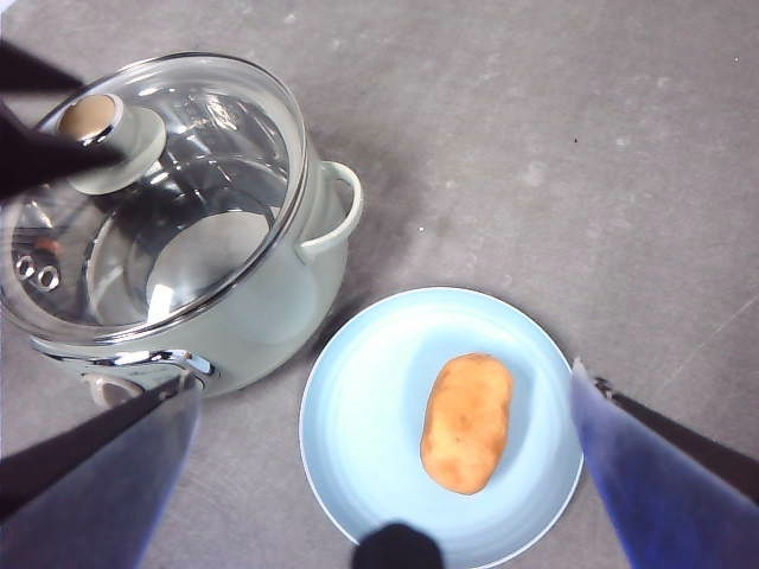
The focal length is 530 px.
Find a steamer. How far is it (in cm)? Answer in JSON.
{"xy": [298, 298], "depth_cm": 37.7}
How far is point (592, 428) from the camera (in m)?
0.10
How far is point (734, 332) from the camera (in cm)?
39.9
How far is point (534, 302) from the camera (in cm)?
43.4
